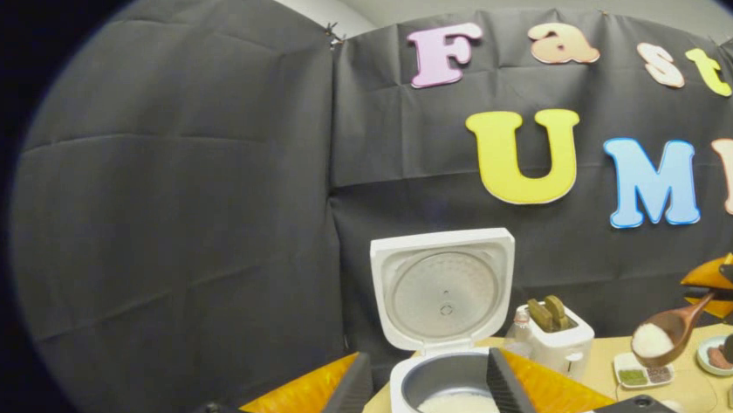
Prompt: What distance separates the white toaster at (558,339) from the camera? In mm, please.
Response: 394 mm

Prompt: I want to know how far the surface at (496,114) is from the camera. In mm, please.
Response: 768 mm

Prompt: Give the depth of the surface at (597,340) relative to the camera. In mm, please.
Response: 493 mm

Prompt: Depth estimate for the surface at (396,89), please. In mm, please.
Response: 964 mm

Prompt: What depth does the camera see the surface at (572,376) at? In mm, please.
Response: 352 mm

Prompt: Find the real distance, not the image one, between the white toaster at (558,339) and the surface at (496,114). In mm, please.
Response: 741 mm

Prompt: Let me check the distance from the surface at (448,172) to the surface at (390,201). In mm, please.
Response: 227 mm

